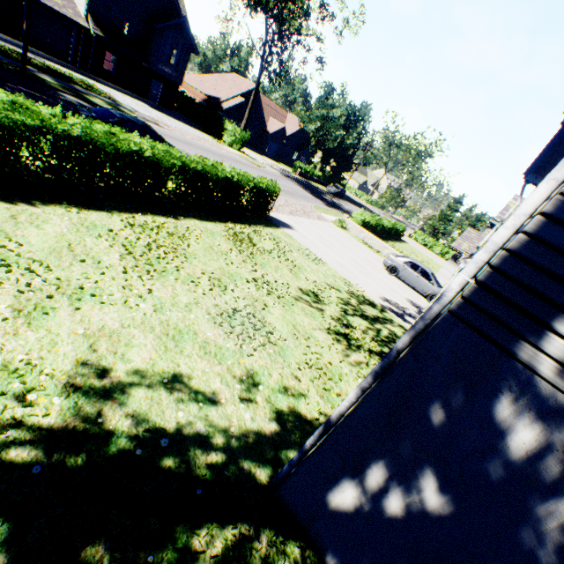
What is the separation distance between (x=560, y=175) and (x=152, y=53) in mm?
37942

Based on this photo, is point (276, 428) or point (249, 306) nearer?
point (276, 428)

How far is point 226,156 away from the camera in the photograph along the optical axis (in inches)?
1033

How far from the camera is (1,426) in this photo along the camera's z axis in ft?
10.5

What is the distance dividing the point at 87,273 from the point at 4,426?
323cm

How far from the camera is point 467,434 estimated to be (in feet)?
8.43

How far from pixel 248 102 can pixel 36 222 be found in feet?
141

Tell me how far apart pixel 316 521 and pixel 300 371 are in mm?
3031

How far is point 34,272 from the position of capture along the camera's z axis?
5129 mm

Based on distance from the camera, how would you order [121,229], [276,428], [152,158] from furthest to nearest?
[152,158] > [121,229] > [276,428]

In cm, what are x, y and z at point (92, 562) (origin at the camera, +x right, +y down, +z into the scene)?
(-180, 267, 268)

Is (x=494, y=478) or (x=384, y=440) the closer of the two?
(x=494, y=478)

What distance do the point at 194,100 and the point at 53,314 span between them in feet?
129

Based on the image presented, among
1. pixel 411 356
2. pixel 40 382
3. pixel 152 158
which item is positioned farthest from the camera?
pixel 152 158

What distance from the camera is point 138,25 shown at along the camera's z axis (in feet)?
90.1

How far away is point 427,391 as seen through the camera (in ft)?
8.93

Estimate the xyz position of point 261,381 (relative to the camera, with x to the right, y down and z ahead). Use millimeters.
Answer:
(-415, 1989, 5656)

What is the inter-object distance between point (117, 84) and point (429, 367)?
3864 centimetres

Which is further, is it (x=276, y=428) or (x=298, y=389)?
(x=298, y=389)

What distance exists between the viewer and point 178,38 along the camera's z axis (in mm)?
32531

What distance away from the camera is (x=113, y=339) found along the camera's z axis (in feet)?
15.8

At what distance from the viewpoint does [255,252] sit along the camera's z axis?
10.9m

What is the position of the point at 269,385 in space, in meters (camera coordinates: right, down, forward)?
(-0.26, 2.08, 5.66)
